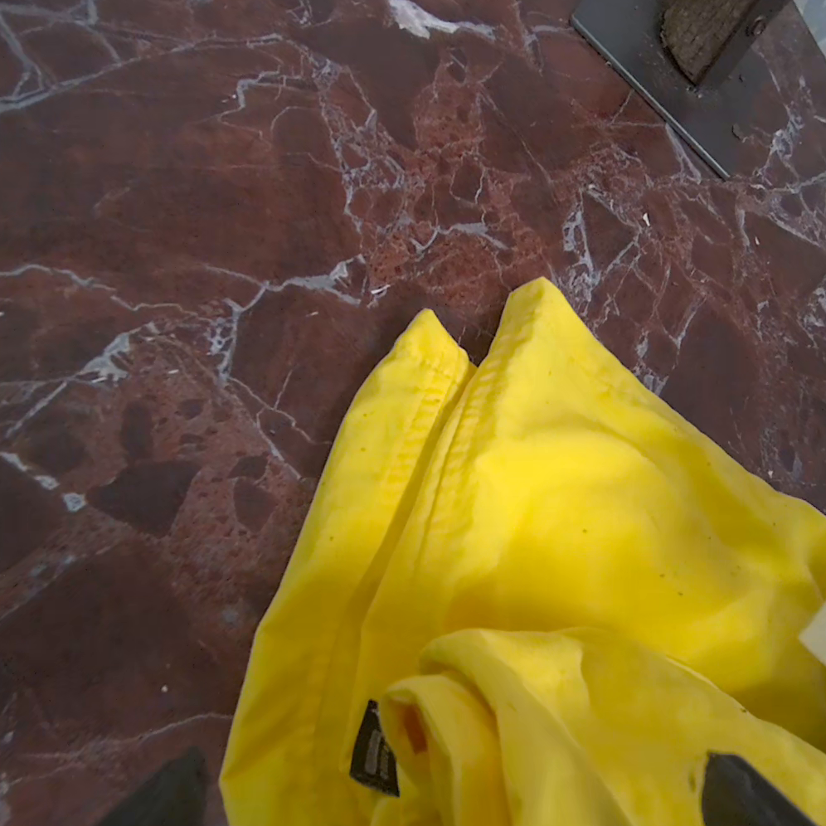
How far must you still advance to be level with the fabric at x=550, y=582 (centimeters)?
11.9 cm from the fingertips.
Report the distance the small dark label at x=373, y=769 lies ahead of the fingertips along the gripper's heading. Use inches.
Roughly 1.9 in.
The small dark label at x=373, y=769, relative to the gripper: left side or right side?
Left.
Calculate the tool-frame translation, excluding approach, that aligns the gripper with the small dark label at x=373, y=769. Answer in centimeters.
Move the gripper 2.2 cm to the left and 6.0 cm down.
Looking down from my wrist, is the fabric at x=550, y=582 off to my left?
No.
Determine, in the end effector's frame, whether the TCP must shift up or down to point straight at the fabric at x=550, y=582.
To aim directly at the fabric at x=550, y=582, the end effector must shift, in its own frame, down.
